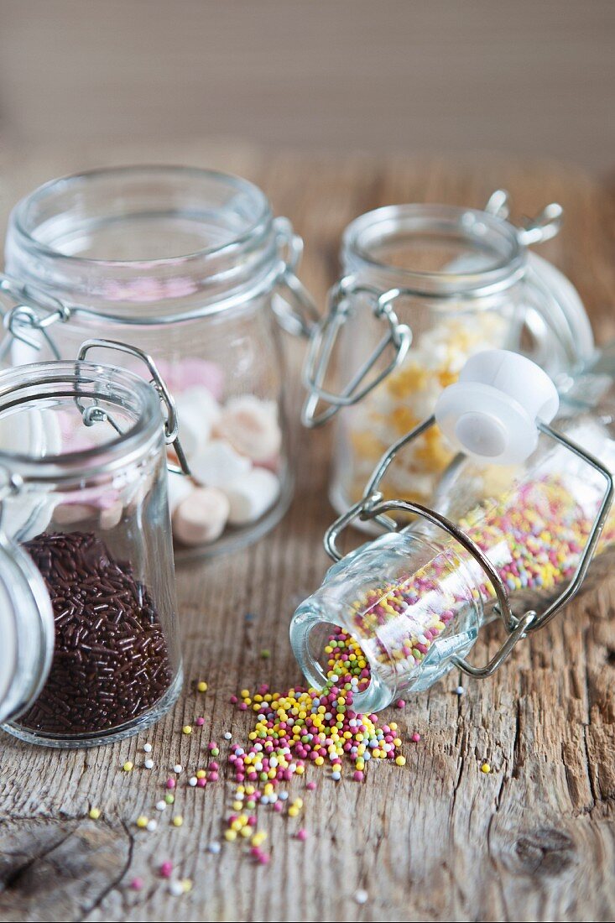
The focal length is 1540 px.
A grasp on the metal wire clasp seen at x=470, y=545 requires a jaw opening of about 5.0 centimetres.
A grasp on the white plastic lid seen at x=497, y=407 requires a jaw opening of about 2.4 centimetres.
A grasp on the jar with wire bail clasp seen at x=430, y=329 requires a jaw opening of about 6.3 centimetres.
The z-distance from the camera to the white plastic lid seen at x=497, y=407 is 32.6 centimetres.
